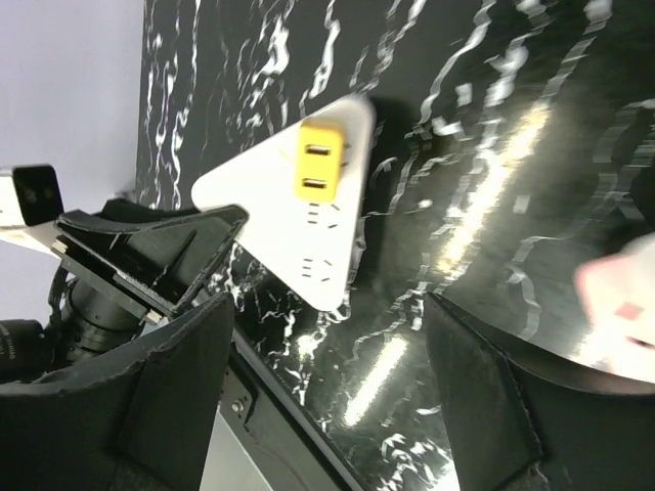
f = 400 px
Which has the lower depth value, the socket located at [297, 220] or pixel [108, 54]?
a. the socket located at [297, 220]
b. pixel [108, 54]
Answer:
a
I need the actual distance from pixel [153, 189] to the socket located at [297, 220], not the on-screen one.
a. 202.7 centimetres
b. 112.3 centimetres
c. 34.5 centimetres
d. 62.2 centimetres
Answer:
c
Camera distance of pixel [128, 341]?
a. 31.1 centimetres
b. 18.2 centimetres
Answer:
a
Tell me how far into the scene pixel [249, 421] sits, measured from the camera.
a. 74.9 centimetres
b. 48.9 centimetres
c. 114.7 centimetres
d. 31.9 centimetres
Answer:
b
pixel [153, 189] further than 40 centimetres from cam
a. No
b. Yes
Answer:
b
